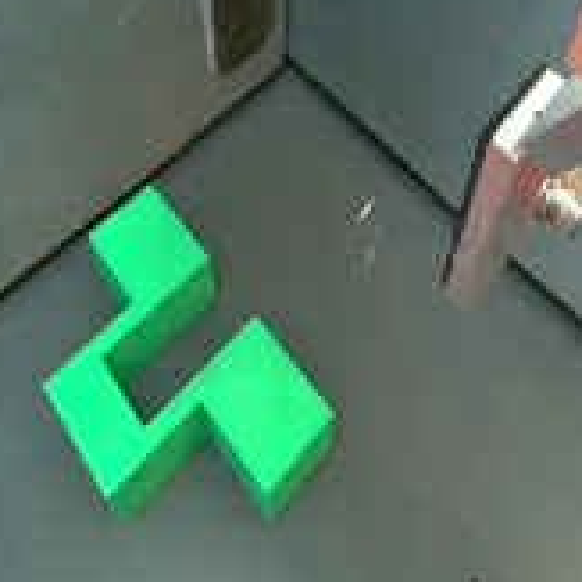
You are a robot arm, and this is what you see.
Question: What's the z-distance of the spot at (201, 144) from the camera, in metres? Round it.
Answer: 0.40

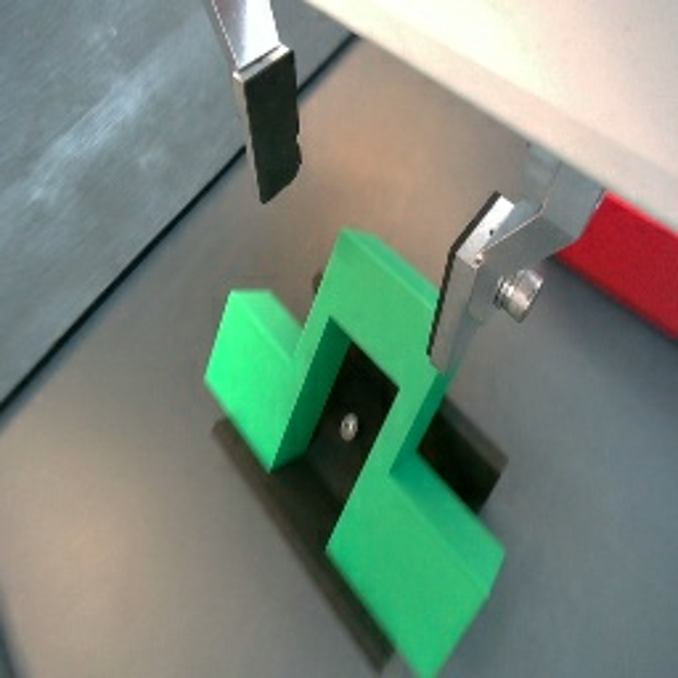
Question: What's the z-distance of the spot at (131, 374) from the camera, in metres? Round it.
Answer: 0.28

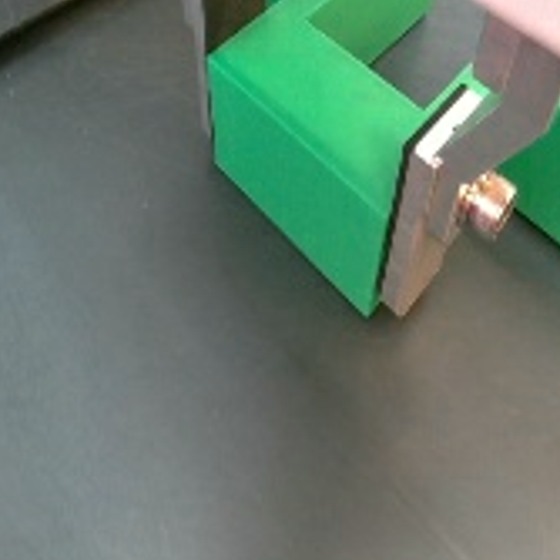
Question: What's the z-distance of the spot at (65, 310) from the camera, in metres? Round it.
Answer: 0.14

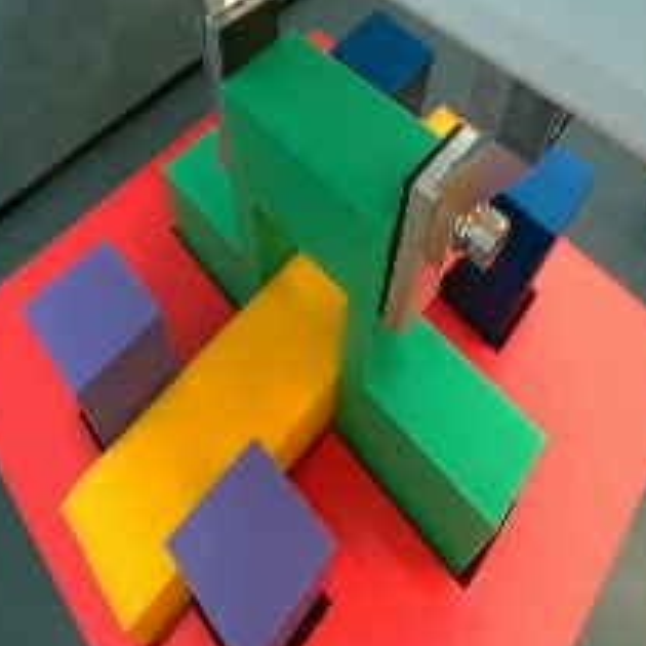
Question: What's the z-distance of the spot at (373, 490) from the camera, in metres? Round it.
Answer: 0.18

